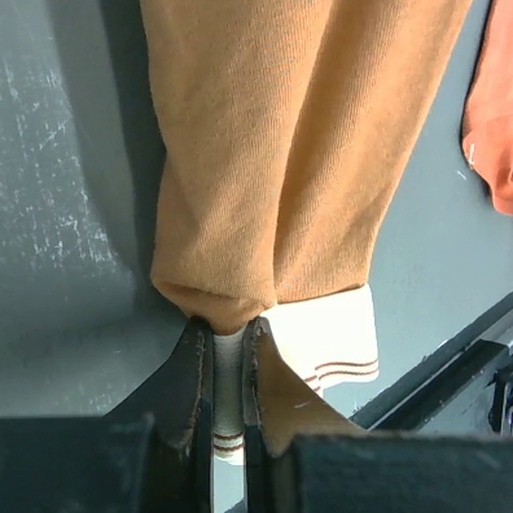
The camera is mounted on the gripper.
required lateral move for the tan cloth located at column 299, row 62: right
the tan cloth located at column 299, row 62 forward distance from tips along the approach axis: 2.9 cm
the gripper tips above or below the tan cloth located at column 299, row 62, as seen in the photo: below
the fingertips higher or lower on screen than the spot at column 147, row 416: higher
